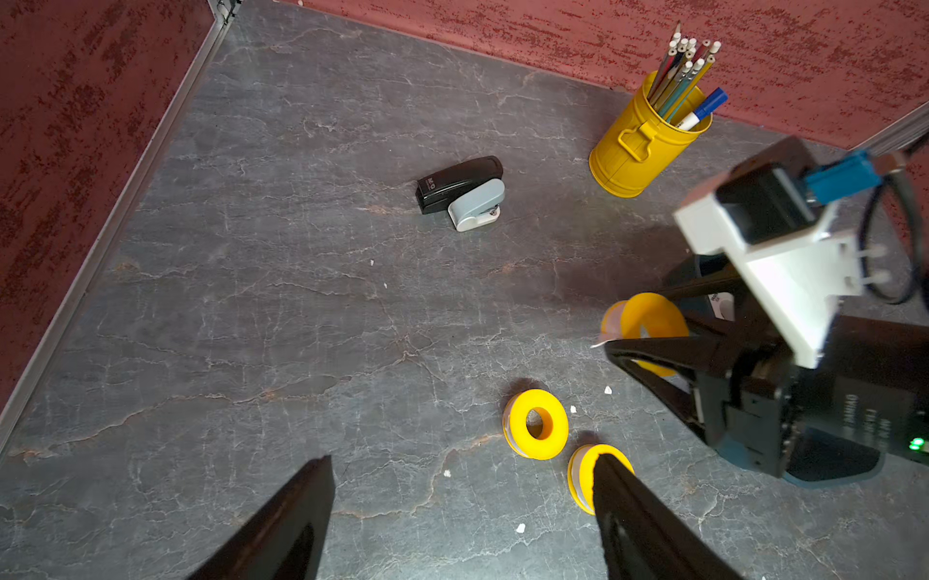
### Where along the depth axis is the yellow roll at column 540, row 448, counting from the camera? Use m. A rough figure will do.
0.30 meters.

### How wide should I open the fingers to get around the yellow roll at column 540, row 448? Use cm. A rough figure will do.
6 centimeters.

